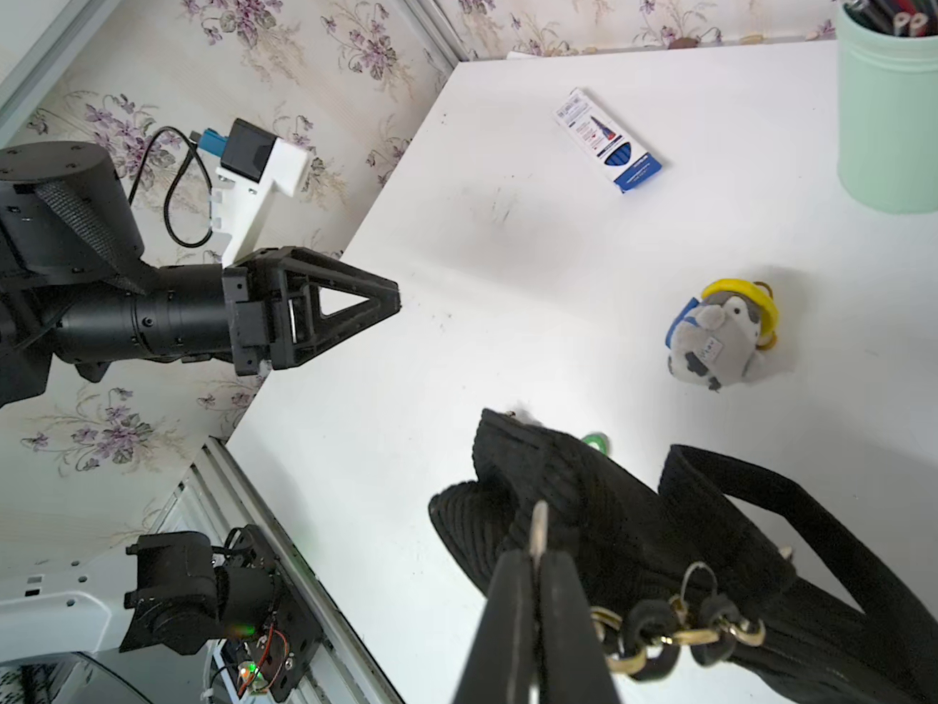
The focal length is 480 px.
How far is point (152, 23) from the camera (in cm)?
58.9
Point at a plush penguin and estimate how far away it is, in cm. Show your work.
Position in the image: (724, 324)
Edges: (682, 379), (765, 283)
Span in pixels = sqrt((765 - 682)**2 + (379 - 283)**2) = 127 px
Actual span ~ 8.9 cm
Depth = focal length * actual span / span in pixels = 480 * 8.9 / 127 = 33.6 cm
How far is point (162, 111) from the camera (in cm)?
61.7
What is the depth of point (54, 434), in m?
0.618
